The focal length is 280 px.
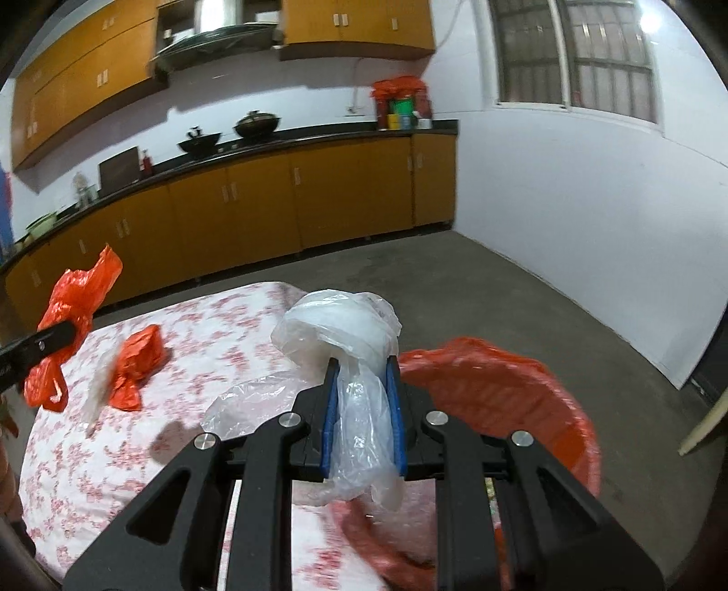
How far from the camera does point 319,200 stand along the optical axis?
5.333ft

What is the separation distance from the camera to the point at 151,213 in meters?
1.265

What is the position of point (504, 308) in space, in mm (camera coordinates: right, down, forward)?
(663, 61, 1206)

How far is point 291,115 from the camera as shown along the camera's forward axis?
1736mm

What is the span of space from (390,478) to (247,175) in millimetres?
1659

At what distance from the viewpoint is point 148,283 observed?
1.440m

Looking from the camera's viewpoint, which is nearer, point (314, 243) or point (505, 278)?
point (505, 278)

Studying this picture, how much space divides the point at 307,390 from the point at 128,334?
0.533 m

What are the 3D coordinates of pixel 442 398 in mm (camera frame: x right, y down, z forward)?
(104, 134, 341)

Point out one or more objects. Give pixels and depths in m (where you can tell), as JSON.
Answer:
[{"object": "clear scrap", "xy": [98, 391]}, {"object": "window", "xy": [592, 59]}, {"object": "clear white plastic bag", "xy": [346, 328]}, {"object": "red-lined trash bin", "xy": [492, 387], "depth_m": 0.319}]

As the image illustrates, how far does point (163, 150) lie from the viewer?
1484 mm

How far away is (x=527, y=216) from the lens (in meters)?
1.355

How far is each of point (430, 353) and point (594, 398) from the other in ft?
2.870

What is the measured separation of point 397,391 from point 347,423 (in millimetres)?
20

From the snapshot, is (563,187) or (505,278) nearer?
(563,187)

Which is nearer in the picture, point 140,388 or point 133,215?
point 140,388

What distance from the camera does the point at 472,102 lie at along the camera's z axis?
4.648 feet

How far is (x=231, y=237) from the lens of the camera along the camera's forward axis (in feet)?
5.056
